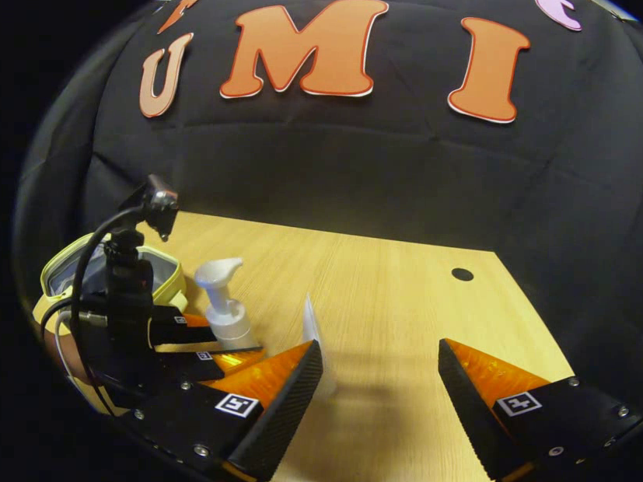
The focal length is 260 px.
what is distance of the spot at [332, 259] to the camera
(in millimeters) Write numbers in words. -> Five hundred forty-nine millimetres.
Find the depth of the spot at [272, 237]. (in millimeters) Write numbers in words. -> Six hundred twenty-five millimetres.
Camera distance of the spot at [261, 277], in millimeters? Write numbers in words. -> Four hundred eighty-two millimetres.
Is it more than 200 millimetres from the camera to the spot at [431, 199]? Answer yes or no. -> Yes.
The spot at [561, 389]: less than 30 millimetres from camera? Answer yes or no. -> No.
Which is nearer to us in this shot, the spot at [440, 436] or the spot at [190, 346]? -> The spot at [440, 436].
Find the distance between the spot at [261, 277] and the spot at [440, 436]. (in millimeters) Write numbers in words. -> Four hundred twenty-one millimetres.
